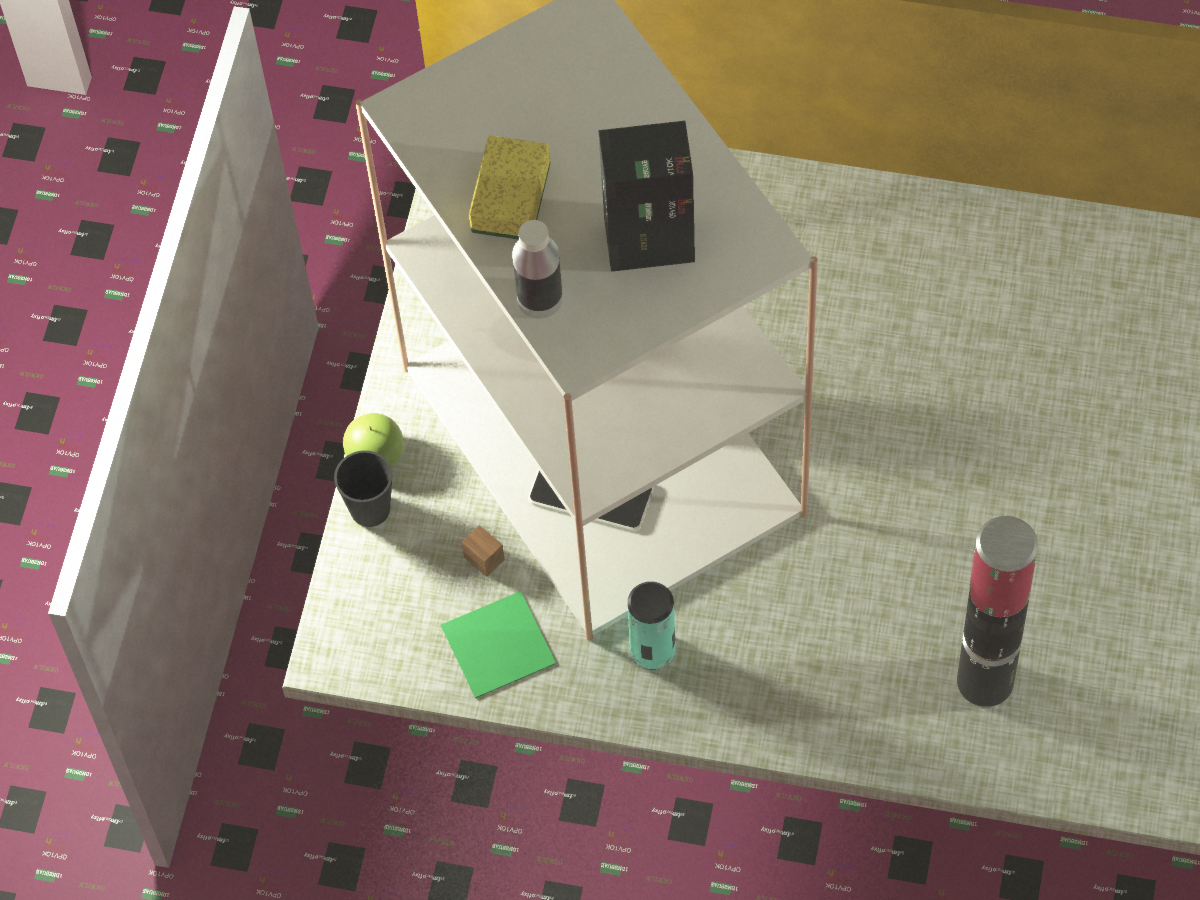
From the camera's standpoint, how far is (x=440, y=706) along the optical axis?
390.2 centimetres

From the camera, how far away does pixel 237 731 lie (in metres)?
4.63

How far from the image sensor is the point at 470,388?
13.401 feet

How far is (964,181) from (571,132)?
2.633 ft

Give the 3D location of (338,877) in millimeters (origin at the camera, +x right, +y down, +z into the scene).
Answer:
(-353, 577, 4523)

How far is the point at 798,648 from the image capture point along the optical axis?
3.92m

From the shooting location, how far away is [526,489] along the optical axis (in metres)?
4.02

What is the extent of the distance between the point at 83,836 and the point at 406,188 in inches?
43.83

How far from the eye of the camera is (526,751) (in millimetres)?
4600

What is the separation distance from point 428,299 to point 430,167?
286 millimetres

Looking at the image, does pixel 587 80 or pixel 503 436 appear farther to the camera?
pixel 503 436

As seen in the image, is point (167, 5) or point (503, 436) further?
point (167, 5)

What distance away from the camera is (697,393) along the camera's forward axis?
3.74 metres

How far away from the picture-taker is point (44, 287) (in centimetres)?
498.0

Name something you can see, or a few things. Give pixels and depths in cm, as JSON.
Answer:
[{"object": "cup", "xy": [365, 486], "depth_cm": 402.3}, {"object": "can", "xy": [651, 625], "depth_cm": 380.3}]

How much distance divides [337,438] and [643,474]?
1.22 meters

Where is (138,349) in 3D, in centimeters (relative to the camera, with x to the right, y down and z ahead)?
(-55.0, -12.0, 399.9)

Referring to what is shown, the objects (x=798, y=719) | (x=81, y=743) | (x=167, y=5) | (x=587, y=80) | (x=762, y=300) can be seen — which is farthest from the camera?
(x=167, y=5)
